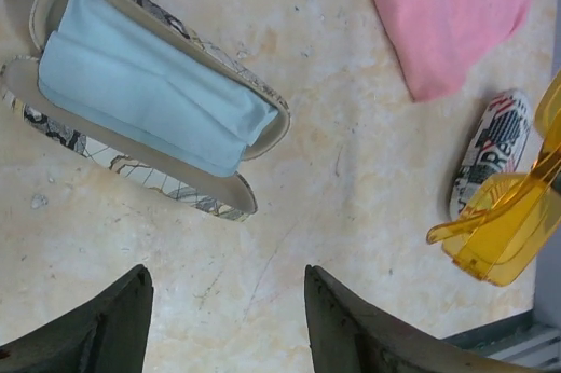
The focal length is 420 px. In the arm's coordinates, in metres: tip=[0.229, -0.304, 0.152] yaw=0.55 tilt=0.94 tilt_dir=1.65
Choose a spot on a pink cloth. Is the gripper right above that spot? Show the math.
Pink cloth: pixel (447, 12)
Where the gripper would land: (116, 238)
Gap right in the picture ≈ 0.291 m
Gap up in the picture ≈ 0.189 m
Picture right, in the arm's axes = (cos(yaw), sin(yaw)) = (cos(0.55), sin(0.55)) = (0.853, 0.523)
Picture up, in the arm's axes = (-sin(yaw), cos(yaw)) = (-0.523, 0.853)
Move = gap right · picture right + gap up · picture up = 0.291 · (0.853, 0.523) + 0.189 · (-0.523, 0.853) = (0.149, 0.313) m
New position = tip + move = (0.229, -0.304) + (0.149, 0.313) = (0.378, 0.009) m
Length of the move = √(0.149² + 0.313²) = 0.347 m
Lined up (within 0.02 m)? 0.347 ≥ 0.02, so no
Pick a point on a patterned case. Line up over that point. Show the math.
Patterned case: pixel (153, 179)
Where the gripper would land: (116, 238)
Gap right in the picture ≈ 0.005 m
Gap up in the picture ≈ 0.035 m
Picture right, in the arm's axes = (cos(yaw), sin(yaw)) = (cos(0.55), sin(0.55)) = (0.853, 0.523)
Picture up, in the arm's axes = (-sin(yaw), cos(yaw)) = (-0.523, 0.853)
Move = gap right · picture right + gap up · picture up = 0.005 · (0.853, 0.523) + 0.035 · (-0.523, 0.853) = (-0.014, 0.032) m
New position = tip + move = (0.229, -0.304) + (-0.014, 0.032) = (0.215, -0.272) m
Length of the move = √((-0.014)² + 0.032²) = 0.035 m
Lined up already (within 0.02 m)? 0.035 ≥ 0.02, so no
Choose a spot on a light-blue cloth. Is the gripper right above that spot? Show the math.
Light-blue cloth: pixel (106, 69)
Where the gripper would land: (116, 238)
Gap right in the picture ≈ -0.010 m
Gap up in the picture ≈ 0.099 m
Picture right, in the arm's axes = (cos(yaw), sin(yaw)) = (cos(0.55), sin(0.55)) = (0.853, 0.523)
Picture up, in the arm's axes = (-sin(yaw), cos(yaw)) = (-0.523, 0.853)
Move = gap right · picture right + gap up · picture up = -0.010 · (0.853, 0.523) + 0.099 · (-0.523, 0.853) = (-0.060, 0.079) m
New position = tip + move = (0.229, -0.304) + (-0.060, 0.079) = (0.169, -0.225) m
Length of the move = √((-0.060)² + 0.079²) = 0.099 m
Lined up (within 0.02 m)? 0.099 ≥ 0.02, so no
